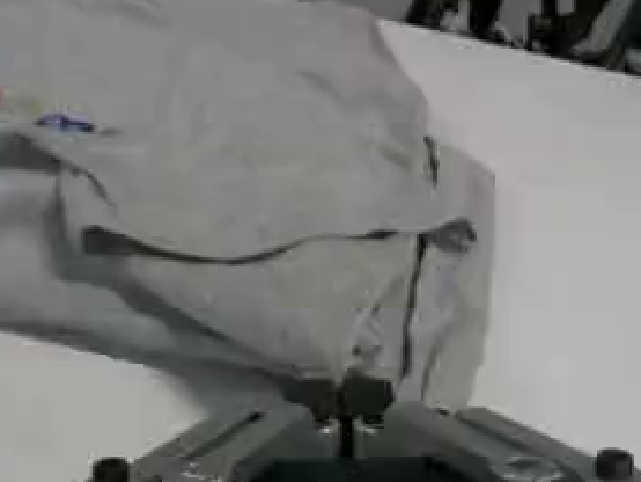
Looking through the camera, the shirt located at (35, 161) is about 0.34 m away.
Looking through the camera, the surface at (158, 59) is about 0.47 m away.
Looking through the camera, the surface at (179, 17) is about 0.53 m away.
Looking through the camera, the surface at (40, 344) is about 0.26 m away.
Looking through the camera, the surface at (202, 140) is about 0.39 m away.
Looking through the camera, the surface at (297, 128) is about 0.42 m away.
